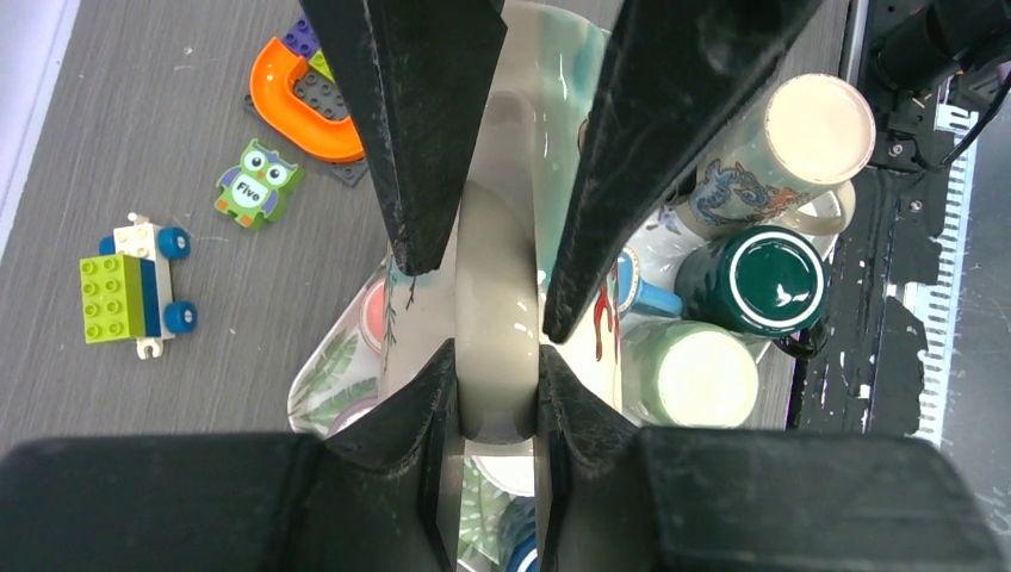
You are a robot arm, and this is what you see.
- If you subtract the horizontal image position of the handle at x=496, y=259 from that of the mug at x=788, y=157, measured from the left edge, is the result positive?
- yes
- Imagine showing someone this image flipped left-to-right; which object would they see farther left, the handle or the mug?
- the mug
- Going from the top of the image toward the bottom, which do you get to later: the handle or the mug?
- the handle
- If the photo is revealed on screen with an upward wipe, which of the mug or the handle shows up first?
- the handle
